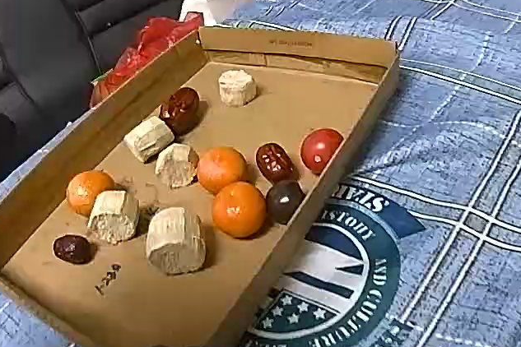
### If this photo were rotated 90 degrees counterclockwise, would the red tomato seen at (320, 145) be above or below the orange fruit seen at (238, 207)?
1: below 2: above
2

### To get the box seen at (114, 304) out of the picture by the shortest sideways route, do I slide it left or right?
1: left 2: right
1

